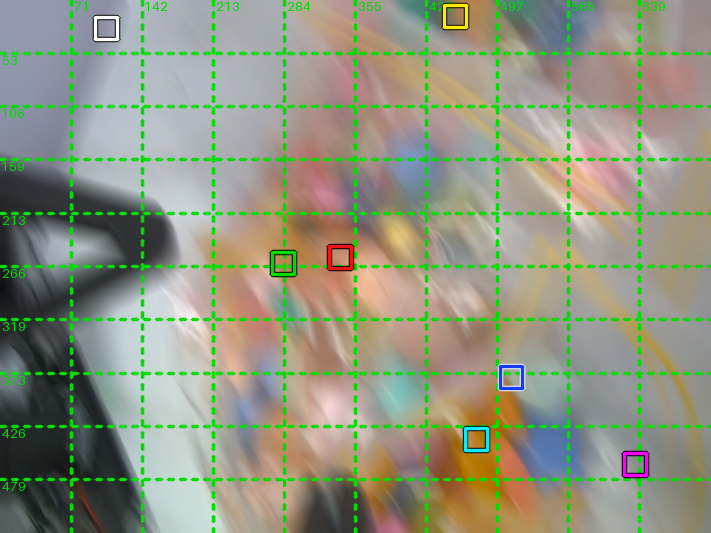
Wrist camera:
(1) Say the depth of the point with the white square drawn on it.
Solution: The range from the camera to the point with the white square drawn on it is 44.5 centimeters.
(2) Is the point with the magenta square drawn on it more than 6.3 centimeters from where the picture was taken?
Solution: Yes
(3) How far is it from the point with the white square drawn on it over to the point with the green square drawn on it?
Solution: The point with the green square drawn on it lies at a distance from the point with the white square drawn on it of about 45.3 centimeters.
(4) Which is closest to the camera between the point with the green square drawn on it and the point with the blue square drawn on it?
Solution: Between the point with the green square drawn on it and the point with the blue square drawn on it, the one closer to the camera is the point with the blue square drawn on it.
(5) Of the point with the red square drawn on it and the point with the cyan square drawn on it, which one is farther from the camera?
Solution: Out of the point with the cyan square drawn on it and the point with the red square drawn on it, the one further from the camera is the point with the red square drawn on it.
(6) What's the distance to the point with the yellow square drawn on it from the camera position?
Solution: From the look of it, the point with the yellow square drawn on it is 17.5 centimeters from the camera.
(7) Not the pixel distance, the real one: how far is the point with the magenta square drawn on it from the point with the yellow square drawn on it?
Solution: The Euclidean distance from the point with the magenta square drawn on it to the point with the yellow square drawn on it measures 17.1 centimeters.
